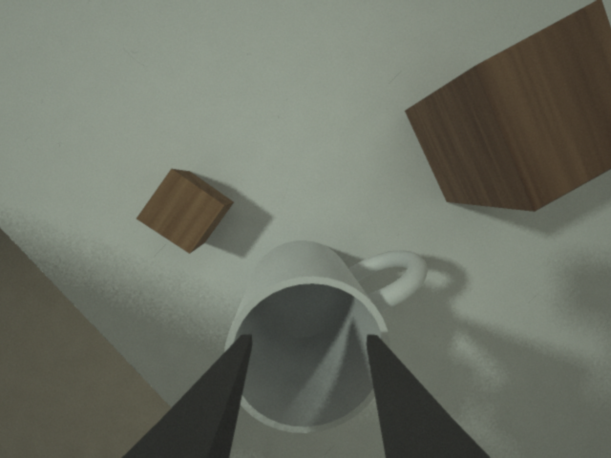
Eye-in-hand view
Left or right: which way must the jaws travel to line up with the cube at (184, 210)? left
Would the hand remain short of the cube at (184, 210) following a 4 cm forward move along its axis? Yes.
Compared with the jaws, is the block at (533, 117) on the left or the right? right
